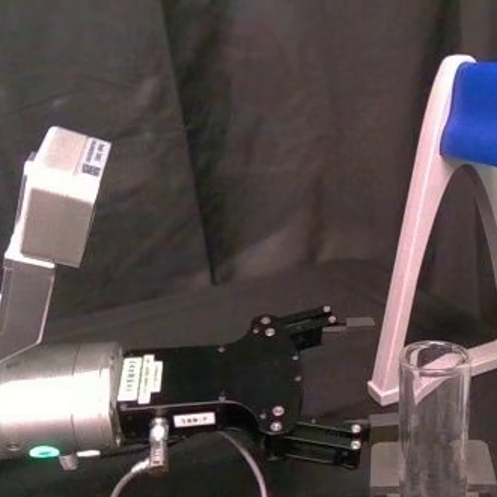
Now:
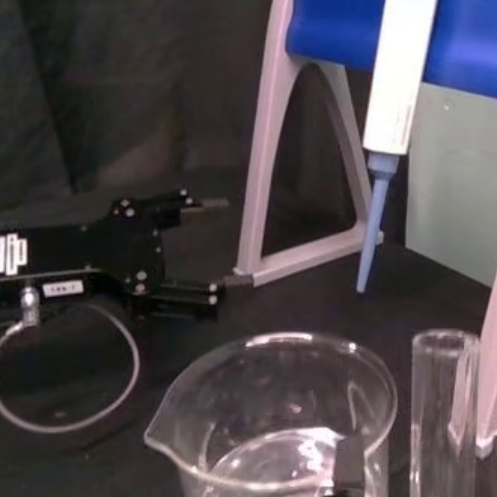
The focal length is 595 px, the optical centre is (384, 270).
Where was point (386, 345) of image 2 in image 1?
out of view
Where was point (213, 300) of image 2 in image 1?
[356, 444]
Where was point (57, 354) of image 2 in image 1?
[182, 473]
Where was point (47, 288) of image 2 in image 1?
[178, 419]
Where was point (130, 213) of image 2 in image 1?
[270, 332]
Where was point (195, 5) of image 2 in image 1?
[340, 102]
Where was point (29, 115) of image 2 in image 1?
[179, 210]
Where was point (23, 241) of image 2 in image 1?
[159, 364]
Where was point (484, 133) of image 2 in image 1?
out of view
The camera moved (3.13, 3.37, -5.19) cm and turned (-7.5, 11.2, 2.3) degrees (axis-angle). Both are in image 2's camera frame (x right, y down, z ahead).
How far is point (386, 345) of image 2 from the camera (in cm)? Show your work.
In image 1: out of view, so can't triangulate
Depth ≈ 47.9 cm
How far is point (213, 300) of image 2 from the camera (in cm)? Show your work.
In image 1: (356, 444)
Lens distortion: small
Corrected for the turn = (356, 444) rotated by (7.5, -11.2, -2.3) degrees = (245, 369)
Parallax in y = 369 - 300 = 69 px
Pixels from centre = 369 - 270 = 99 px
Depth = (focal length × move down - pixels from centre × move ahead) / parallax = (595 × 3.37 - 99 × (-5.19)) / 69 = (2005.15 - (-513.81)) / 69 = 2518.96 / 69 = 36.5 cm
